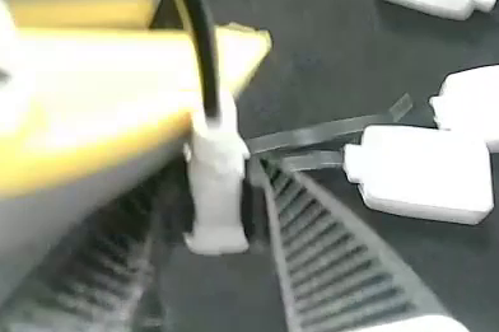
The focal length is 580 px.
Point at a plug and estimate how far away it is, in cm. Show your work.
Position in the image: (214, 167)
Edges: (187, 171), (245, 171)
Size in the image = 245 - 187 = 58 px
Actual size ≈ 1.2 cm
Distance = focal length · actual size / size in the image = 580 · 1.2 / 58 = 12.0 cm
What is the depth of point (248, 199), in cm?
12.1
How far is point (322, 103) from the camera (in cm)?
27.0
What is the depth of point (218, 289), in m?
0.23
